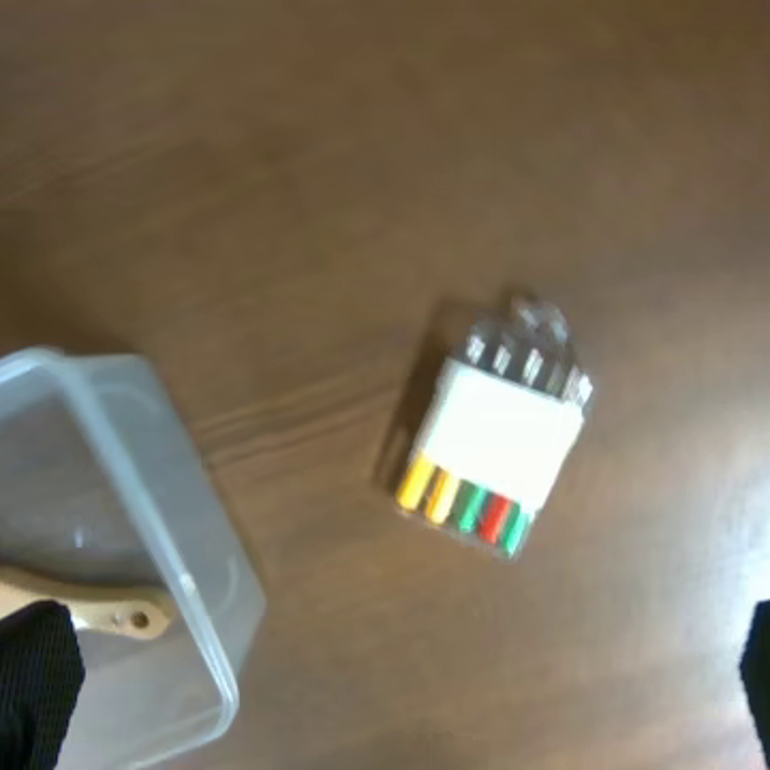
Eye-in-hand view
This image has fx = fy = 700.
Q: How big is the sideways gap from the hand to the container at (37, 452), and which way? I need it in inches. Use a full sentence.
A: The lateral move that lines the hand up with the container at (37, 452) is 8.1 inches to the left.
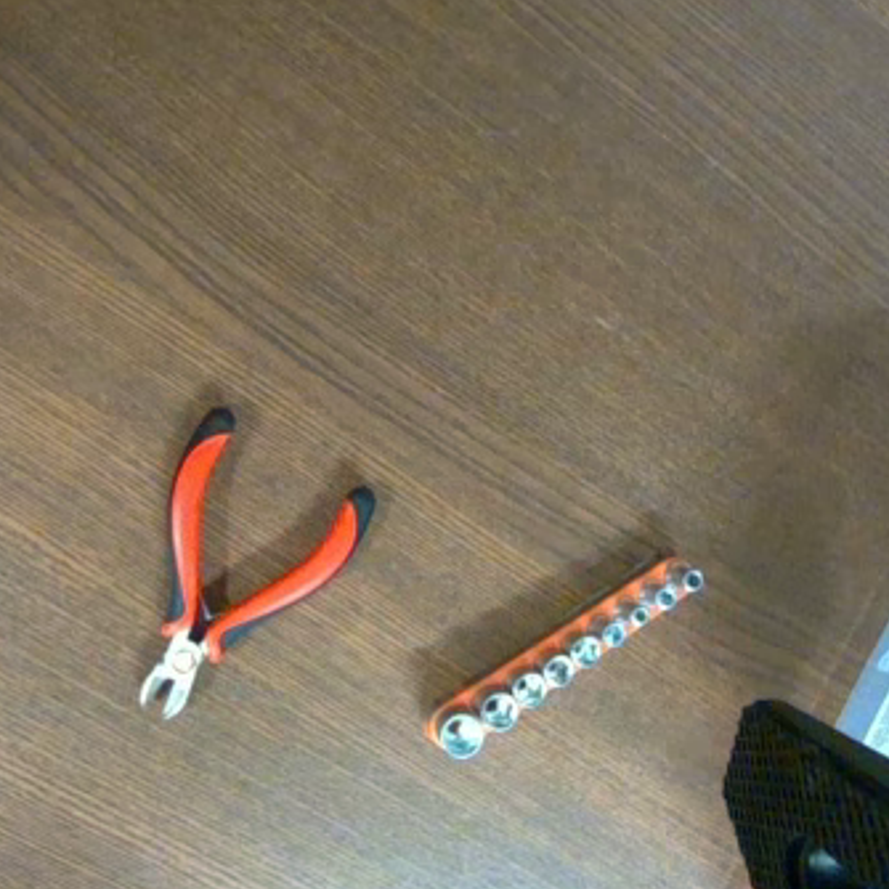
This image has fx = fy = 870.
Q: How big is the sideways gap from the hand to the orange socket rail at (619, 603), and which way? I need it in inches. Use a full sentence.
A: The lateral move that lines the hand up with the orange socket rail at (619, 603) is 4.4 inches to the right.
